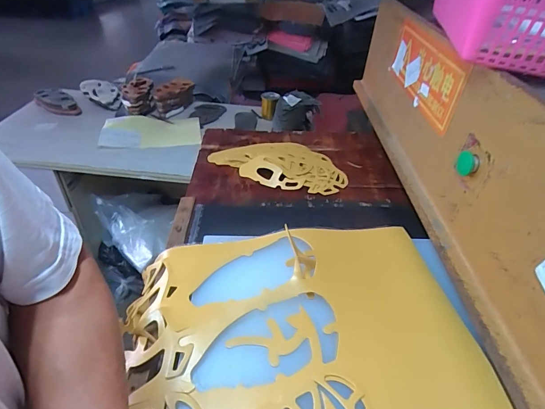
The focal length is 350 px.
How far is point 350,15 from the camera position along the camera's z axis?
2.45 metres

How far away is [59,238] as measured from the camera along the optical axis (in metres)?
0.29

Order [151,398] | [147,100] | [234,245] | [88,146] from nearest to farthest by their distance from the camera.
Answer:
1. [151,398]
2. [234,245]
3. [88,146]
4. [147,100]

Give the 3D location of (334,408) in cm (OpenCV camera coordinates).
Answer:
(7.9, 25.8, 44.2)

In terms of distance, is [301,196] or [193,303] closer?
[193,303]

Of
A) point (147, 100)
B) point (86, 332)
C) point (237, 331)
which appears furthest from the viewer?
point (147, 100)

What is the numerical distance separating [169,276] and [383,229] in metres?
0.41

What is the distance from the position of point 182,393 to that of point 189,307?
126 mm

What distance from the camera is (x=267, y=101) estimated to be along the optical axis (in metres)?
1.37

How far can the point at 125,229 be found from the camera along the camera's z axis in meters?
1.40

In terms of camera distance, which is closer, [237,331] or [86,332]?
[86,332]

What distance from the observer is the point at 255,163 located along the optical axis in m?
0.90

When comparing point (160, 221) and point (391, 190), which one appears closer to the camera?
point (391, 190)

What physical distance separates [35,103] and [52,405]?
1.51 meters

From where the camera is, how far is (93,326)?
0.971 ft

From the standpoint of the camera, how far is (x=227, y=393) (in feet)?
1.49

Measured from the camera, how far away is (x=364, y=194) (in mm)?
851

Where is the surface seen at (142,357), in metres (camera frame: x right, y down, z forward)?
(-0.179, 0.211, 0.479)

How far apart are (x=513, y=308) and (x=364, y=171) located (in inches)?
20.04

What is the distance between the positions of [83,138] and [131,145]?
0.19 m

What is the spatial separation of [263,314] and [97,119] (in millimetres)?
1213

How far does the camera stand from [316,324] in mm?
533

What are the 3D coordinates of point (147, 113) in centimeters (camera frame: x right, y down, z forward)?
(-50.7, -37.1, 142.1)
